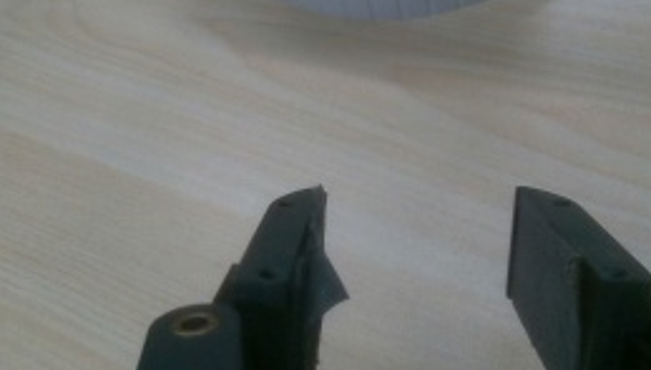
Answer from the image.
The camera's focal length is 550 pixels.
Say the depth of the point at column 554, row 270. In meters, please. 0.081m from the camera.
Quick one: depth of the point at column 395, row 313? In meters, please. Roughly 0.149m from the viewpoint.
distance from the point at column 285, row 257 to the point at column 242, row 240? In meters, please. Best guess: 0.094m.
Can you tell how much farther the camera is from the point at column 398, row 187 than from the point at column 285, row 257? In meters, please. 0.085m, approximately.
I want to know how far the point at column 285, row 222 is from the camera. In meters, please. Roughly 0.092m.
From where this photo was taken, how far away is the point at column 242, row 240? In meters, please. Estimated at 0.173m.
So how far away from us is the point at column 232, row 56 in this picture? In meters, please. Maybe 0.210m.
